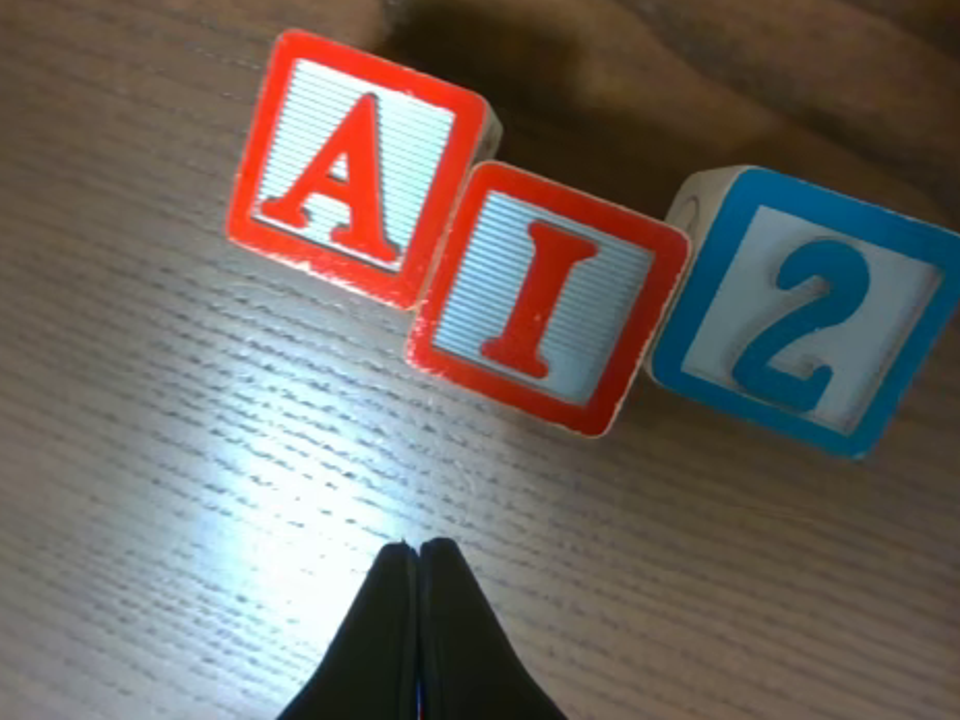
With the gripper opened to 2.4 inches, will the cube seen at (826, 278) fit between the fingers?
Yes
